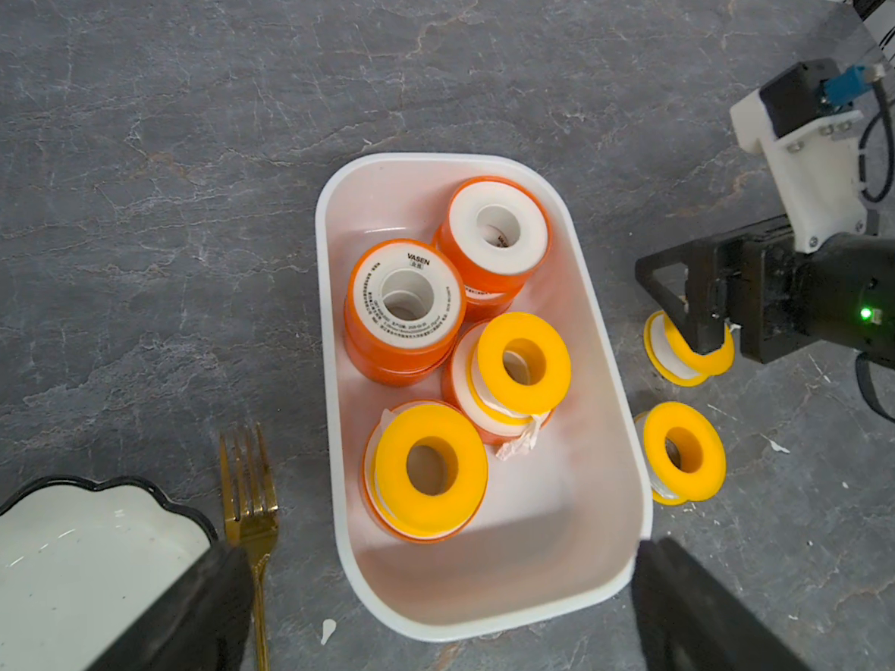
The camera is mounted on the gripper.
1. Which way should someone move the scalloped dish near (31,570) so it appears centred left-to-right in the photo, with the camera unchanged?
right
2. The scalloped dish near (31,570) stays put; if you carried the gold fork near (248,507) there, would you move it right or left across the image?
left
